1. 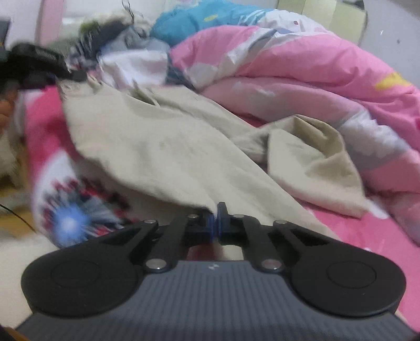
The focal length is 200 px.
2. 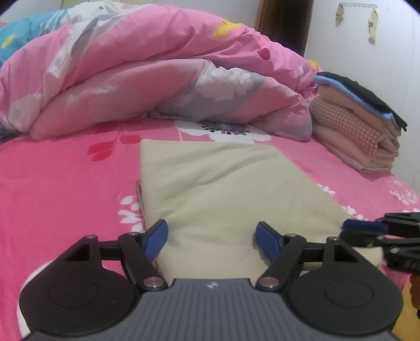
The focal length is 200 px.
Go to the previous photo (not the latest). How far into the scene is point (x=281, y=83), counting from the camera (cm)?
about 37.0 cm
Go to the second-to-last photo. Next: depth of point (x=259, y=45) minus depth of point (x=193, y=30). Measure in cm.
about -21.4 cm
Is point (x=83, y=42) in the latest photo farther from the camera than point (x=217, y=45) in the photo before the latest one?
no
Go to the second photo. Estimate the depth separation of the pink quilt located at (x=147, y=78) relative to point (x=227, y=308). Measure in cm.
about 29.3 cm
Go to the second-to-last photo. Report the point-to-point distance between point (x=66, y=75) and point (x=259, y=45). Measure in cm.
about 37.7 cm
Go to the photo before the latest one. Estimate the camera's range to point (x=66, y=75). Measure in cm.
about 17.6 cm
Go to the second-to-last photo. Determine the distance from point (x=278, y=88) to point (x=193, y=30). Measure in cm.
about 43.9 cm
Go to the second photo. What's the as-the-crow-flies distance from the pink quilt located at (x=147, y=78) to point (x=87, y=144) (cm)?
about 17.5 cm
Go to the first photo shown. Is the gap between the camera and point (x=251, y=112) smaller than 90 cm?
yes
